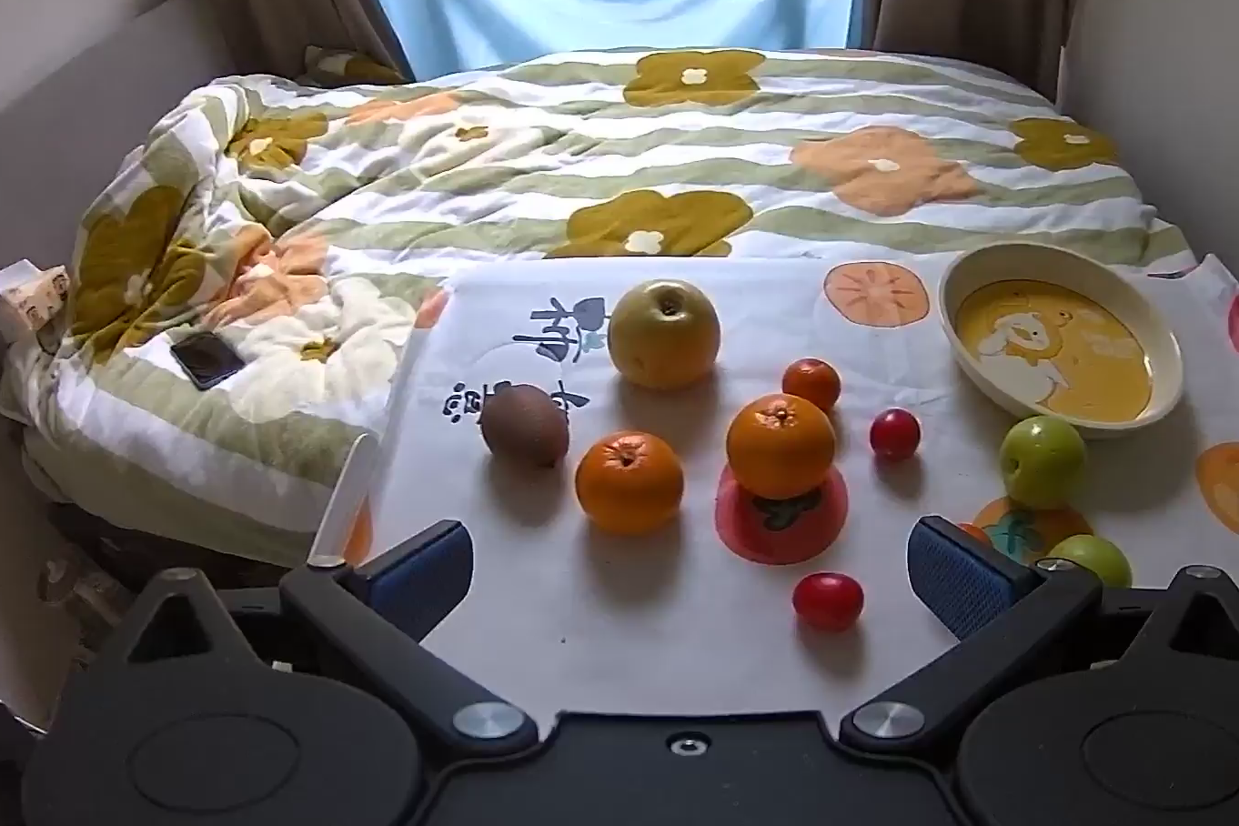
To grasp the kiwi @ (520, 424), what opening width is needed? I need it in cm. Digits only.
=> 5.5
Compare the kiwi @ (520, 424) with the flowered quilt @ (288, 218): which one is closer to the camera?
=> kiwi
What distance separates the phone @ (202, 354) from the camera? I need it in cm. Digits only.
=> 77.2
